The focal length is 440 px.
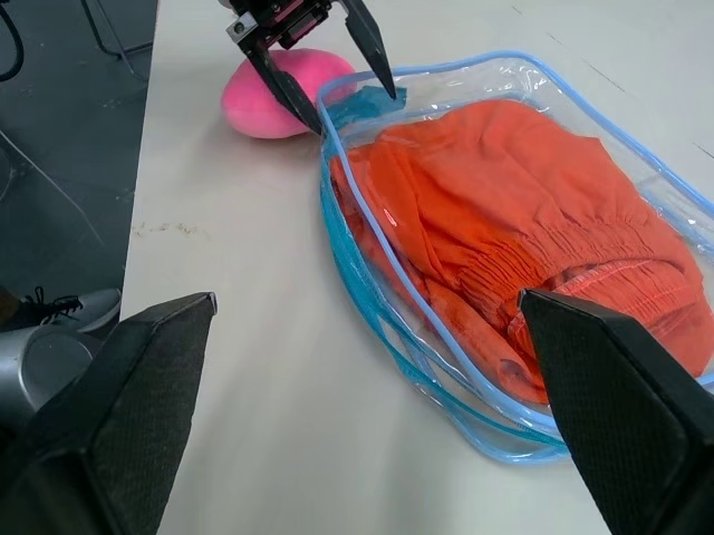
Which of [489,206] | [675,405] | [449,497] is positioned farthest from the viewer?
[489,206]

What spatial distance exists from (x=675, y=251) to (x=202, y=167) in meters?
0.31

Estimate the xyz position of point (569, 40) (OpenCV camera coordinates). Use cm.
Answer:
(22.4, -22.8, 44.1)

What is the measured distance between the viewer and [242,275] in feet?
0.87

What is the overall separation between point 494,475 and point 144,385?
165 mm

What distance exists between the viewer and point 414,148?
0.28 metres

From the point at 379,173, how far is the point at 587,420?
8.31 inches

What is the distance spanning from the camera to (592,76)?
394mm

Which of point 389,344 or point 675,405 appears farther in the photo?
point 389,344

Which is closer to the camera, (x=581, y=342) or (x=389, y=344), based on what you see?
(x=581, y=342)

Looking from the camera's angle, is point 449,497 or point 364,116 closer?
point 449,497

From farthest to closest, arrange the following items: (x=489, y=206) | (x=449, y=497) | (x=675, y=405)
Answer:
(x=489, y=206), (x=449, y=497), (x=675, y=405)

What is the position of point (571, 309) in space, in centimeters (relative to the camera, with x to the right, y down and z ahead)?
(4.2, 0.8, 8.2)

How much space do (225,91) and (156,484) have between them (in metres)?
0.29

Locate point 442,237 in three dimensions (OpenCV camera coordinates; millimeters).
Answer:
(51, -15, 242)

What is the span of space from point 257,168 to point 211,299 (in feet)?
0.78

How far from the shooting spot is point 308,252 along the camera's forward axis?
27.1 cm

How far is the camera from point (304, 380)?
218mm

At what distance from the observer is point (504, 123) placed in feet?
0.97

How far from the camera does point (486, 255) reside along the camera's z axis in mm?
227

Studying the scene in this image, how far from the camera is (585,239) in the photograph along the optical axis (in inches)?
9.15

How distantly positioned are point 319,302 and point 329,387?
2.01 inches

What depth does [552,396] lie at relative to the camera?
8.8 centimetres
